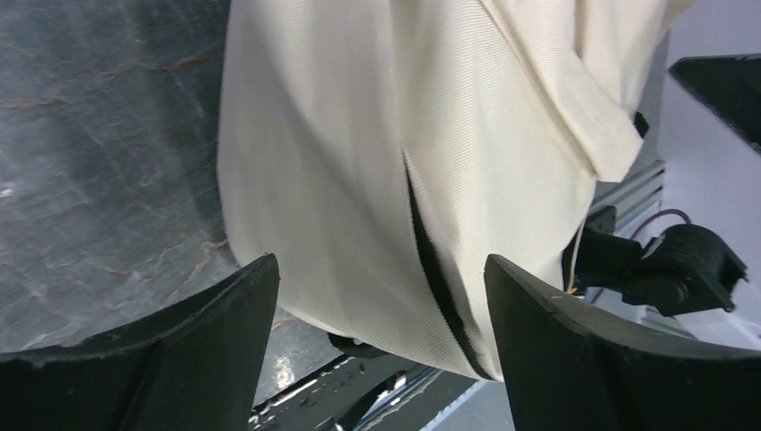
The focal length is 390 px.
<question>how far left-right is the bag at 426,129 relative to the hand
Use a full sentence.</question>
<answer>The lateral offset of the bag at 426,129 from the gripper fingertips is 2.0 cm right.</answer>
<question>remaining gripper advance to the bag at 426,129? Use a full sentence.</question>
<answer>Ignoring sideways offset, the bag at 426,129 is ahead of the fingertips along the gripper's axis by 6.1 cm.</answer>
